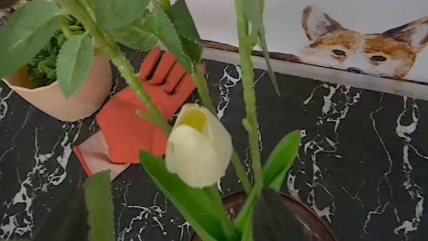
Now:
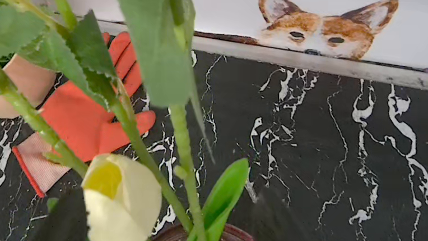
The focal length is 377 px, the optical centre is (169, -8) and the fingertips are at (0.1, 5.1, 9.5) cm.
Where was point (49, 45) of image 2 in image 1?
[154, 17]
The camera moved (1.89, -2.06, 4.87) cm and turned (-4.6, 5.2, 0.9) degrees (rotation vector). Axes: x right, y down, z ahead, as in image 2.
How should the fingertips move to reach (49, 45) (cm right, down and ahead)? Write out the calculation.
Same point in image 1: (154, 17)
Lens distortion: small
Without the rotation = (154, 17) rotated by (4.6, -5.2, -0.9) degrees = (120, -13)
Disparity in x = 120 - 49 = 71 px
Pixels from centre = 120 - 169 = -49 px
Depth = (focal length * move right - pixels from centre * move ahead) / disparity = (377 * 1.89 - (-49) * 4.87) / 71 = (712.53 - (-238.63)) / 71 = 951.16 / 71 = 13.4 cm
Right of the camera: about -4.3 cm
Down from the camera: about 1.7 cm
From the fingertips = (right, down, depth) - fingertips = (-4.3, 1.7, 13.4) - (0.1, 5.1, 9.5) = (-4.4, -3.4, 3.9) cm
Between the fingers? no
